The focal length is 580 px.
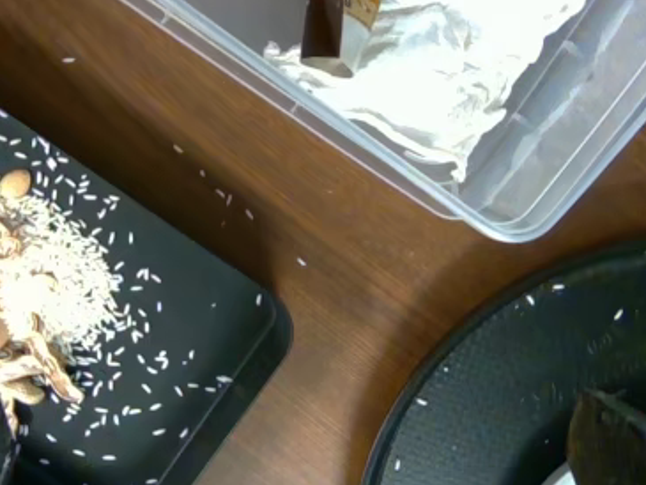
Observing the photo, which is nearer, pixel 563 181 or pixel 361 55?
pixel 563 181

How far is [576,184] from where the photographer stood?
0.729 feet

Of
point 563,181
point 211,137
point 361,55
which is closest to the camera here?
point 563,181

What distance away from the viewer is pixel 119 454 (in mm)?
338

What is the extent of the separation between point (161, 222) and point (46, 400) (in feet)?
0.419

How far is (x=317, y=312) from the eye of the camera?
33.5 cm

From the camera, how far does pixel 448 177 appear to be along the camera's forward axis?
1.043 ft

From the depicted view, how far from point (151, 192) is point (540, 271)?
0.227 m

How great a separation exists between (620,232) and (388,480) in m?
0.197

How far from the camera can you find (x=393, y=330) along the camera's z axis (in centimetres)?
33.9

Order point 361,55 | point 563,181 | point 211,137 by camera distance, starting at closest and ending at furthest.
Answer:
1. point 563,181
2. point 361,55
3. point 211,137

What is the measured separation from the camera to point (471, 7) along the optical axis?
11.86 inches

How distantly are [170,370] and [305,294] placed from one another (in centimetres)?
9.0

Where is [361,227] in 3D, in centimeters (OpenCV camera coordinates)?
(2.2, -0.9, 33.0)

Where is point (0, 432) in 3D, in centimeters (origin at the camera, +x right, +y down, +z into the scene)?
(-5.3, 3.1, 9.2)

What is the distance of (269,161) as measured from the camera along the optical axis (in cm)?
32.3

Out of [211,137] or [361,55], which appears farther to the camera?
[211,137]

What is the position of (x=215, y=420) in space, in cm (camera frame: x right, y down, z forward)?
(-6.3, 10.2, 33.3)

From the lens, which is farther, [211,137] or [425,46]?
[211,137]

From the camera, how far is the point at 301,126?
0.322 meters

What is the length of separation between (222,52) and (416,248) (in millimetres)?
156

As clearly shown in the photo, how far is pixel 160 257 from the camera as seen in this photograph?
0.324 metres

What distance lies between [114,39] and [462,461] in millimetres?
314
